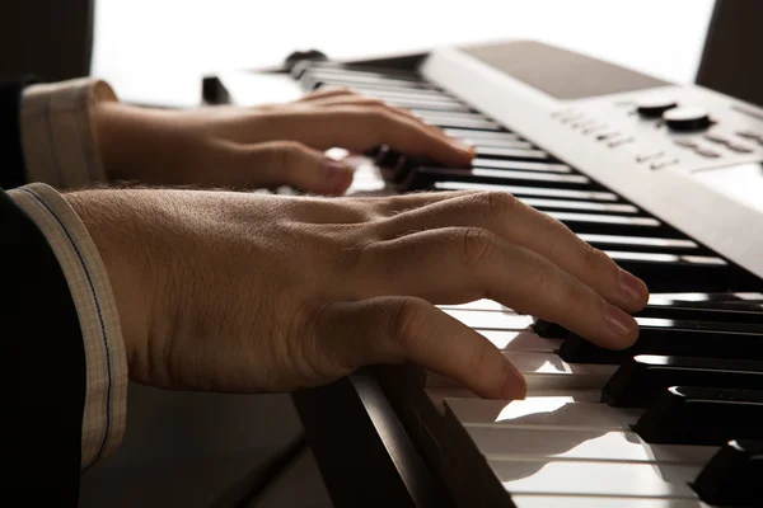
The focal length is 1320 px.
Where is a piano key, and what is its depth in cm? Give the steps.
Position in the image: (584, 446)
Edges: (469, 436), (714, 454)
Apparent size = √((714 − 469)² + (454 − 436)²) = 246 px
Real size ≈ 6.9 cm
Depth = focal length × real size ÷ apparent size = 1320 × 6.9 ÷ 246 = 37.0 cm
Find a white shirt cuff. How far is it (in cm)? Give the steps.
Position in the image: (90, 318)
Edges: (47, 186), (118, 445)
Apparent size = √((118 − 47)² + (445 − 186)²) = 269 px
Real size ≈ 8.3 cm
Depth = focal length × real size ÷ apparent size = 1320 × 8.3 ÷ 269 = 40.7 cm
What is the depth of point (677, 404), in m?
0.382
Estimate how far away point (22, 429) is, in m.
0.386
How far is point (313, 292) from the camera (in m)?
0.433
